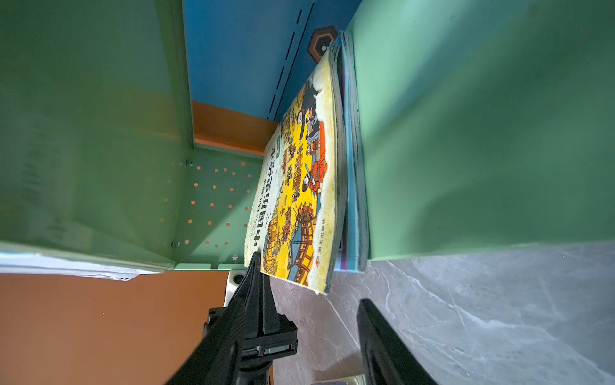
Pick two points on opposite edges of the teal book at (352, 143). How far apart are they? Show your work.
True size ≈ 16.3 cm
Edge pixels: (352, 272), (353, 54)
Apparent size = sqrt((353 - 352)^2 + (272 - 54)^2) = 218 px
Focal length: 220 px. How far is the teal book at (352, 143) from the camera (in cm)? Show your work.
Depth = focal length * true size / apparent size = 220 * 16.3 / 218 = 16.4 cm
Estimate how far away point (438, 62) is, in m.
0.107
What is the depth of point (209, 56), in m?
0.294
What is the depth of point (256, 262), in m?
0.252
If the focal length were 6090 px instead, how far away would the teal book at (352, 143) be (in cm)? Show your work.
Depth = focal length * true size / apparent size = 6090 * 16.3 / 218 = 455.4 cm
